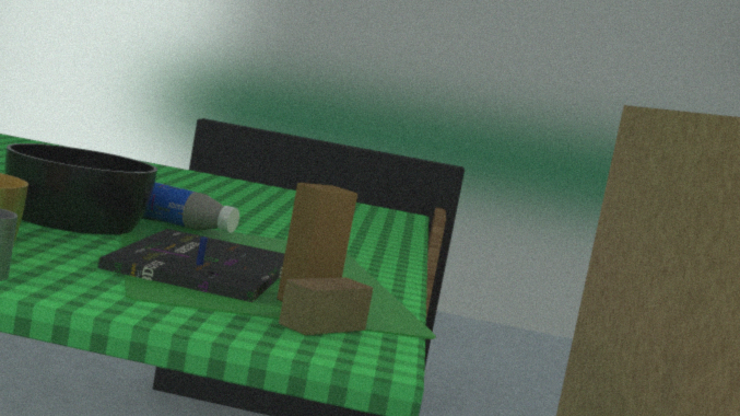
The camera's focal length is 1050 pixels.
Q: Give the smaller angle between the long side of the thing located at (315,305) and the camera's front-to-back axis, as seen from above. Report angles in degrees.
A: 40°
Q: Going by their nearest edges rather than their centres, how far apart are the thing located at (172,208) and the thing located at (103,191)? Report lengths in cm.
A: 2.7 centimetres
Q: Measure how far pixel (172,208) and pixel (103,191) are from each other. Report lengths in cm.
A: 15.9 centimetres
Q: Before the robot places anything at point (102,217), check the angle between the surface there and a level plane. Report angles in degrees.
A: 71°
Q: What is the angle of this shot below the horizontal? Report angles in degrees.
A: 7°
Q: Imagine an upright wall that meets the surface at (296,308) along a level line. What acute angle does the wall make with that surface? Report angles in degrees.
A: 0°
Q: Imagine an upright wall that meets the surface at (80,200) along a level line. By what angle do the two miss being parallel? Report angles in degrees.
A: 11°
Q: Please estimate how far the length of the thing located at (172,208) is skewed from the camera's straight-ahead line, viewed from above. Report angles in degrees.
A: 71°
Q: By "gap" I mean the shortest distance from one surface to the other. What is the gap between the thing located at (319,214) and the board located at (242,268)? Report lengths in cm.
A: 1.6 centimetres
